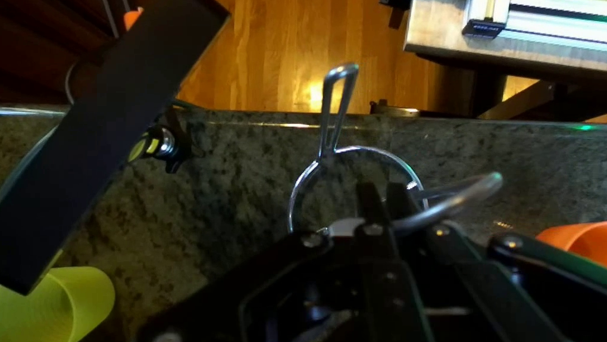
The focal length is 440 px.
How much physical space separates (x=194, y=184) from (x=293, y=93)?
0.972 m

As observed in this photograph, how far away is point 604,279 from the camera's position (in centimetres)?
10.4

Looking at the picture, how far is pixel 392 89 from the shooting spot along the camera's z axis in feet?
4.373

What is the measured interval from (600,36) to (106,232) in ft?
1.791

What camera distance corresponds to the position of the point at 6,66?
0.683 metres

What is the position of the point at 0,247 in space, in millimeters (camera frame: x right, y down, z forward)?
(-138, 35, 199)

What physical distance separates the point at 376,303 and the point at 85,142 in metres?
0.166

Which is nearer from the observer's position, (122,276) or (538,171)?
(538,171)

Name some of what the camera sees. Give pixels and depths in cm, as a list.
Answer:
- lime cup (89, 290): 38.0 cm

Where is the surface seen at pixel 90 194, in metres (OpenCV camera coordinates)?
(-0.100, 0.011, 0.205)

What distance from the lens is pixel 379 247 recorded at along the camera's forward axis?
0.388 feet

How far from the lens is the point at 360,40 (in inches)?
53.16

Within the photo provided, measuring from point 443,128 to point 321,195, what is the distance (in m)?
0.131

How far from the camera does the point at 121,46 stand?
0.655ft

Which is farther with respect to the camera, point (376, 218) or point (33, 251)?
point (33, 251)

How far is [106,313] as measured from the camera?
41.4 cm

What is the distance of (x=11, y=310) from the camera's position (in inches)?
14.46

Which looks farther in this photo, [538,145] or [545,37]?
[545,37]
